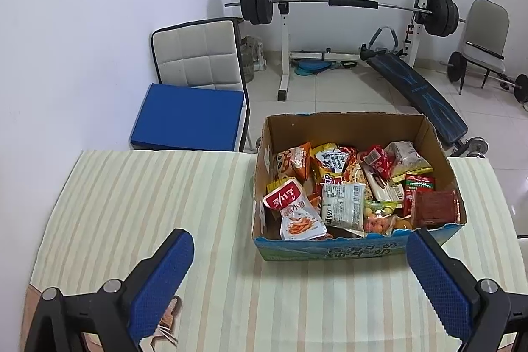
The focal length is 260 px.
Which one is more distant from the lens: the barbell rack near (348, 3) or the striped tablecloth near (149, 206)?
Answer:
barbell rack
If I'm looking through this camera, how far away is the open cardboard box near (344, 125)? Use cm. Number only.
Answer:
53.1
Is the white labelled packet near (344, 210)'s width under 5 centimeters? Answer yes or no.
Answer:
No.
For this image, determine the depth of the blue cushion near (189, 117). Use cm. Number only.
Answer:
98.2
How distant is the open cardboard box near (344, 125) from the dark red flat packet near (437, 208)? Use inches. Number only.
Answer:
9.8
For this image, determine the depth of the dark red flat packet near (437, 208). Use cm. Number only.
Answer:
39.5
